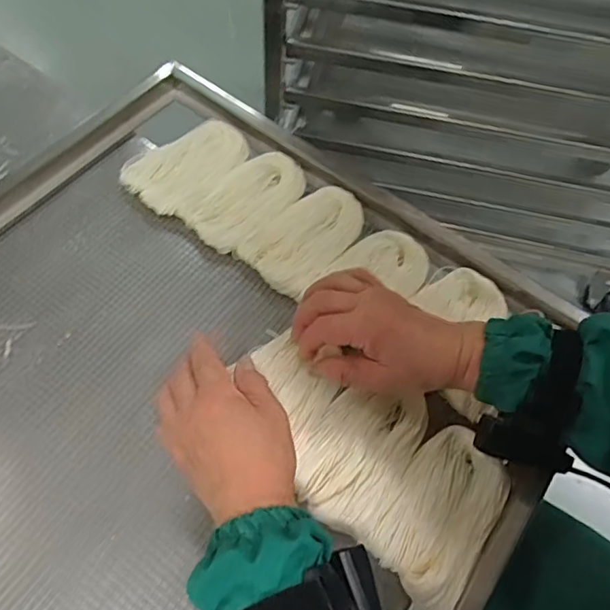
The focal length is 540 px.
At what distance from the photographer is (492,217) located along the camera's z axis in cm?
111.0

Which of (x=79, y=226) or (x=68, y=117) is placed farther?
(x=68, y=117)

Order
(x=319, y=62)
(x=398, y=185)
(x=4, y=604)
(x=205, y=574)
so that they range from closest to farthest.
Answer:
1. (x=205, y=574)
2. (x=4, y=604)
3. (x=319, y=62)
4. (x=398, y=185)

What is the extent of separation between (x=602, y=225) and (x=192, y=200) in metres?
0.874

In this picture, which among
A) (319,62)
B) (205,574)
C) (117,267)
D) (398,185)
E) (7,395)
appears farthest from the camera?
(398,185)

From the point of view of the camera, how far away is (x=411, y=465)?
45.9 cm

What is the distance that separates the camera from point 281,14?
77.9 centimetres

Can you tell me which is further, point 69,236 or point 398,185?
point 398,185

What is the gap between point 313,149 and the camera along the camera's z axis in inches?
40.16

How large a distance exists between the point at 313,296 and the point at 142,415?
0.184 meters

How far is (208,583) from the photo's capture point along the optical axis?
0.331m

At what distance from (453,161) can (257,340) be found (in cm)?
65.6

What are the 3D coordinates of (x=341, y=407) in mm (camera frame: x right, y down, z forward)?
(32, 90, 481)

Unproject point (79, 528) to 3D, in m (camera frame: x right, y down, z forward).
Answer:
(-0.179, 0.177, 0.432)

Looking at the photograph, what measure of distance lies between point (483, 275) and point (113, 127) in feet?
1.479

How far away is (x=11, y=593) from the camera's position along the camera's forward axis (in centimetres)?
41.0

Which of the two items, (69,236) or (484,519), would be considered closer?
(484,519)

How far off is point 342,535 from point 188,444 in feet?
0.483

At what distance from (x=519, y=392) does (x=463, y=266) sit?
0.641ft

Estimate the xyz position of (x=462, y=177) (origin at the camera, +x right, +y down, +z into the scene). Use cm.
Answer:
(30.4, -24.7, 104.0)

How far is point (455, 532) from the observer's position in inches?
17.36

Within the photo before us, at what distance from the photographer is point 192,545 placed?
1.427 feet

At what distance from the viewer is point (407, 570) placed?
0.422 m
